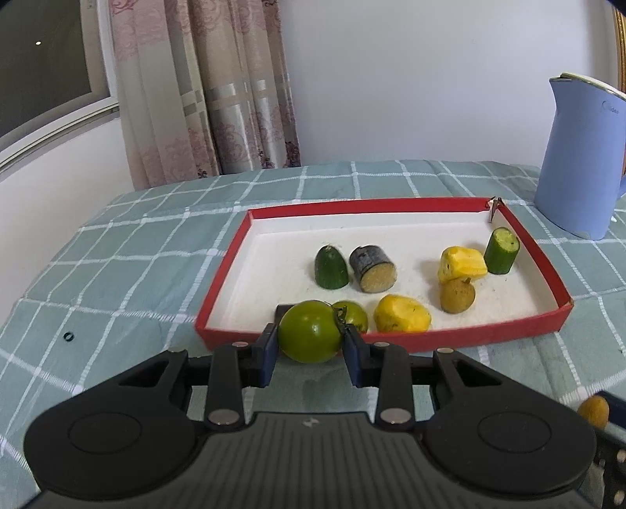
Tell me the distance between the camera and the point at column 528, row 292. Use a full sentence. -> Measured from the camera, the point at column 528, row 292 is 23.0 cm away.
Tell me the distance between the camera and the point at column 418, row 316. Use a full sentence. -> Measured from the camera, the point at column 418, row 316 is 20.3 cm away.
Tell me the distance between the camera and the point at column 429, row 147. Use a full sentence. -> Measured from the camera, the point at column 429, row 147 is 105.5 cm away.
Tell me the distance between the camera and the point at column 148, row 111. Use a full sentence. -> Measured from the camera, the point at column 148, row 111 is 62.7 cm away.
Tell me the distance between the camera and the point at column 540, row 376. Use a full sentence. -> Measured from the camera, the point at column 540, row 376 is 16.4 cm away.
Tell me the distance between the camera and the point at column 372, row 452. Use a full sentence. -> Measured from the camera, the point at column 372, row 452 is 5.0 cm away.
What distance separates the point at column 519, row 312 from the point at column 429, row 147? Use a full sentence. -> The real-world distance between the point at column 519, row 312 and the point at column 429, row 147 is approximately 102.2 cm.
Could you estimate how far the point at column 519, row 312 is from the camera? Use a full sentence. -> The camera sees the point at column 519, row 312 at a depth of 21.6 cm.
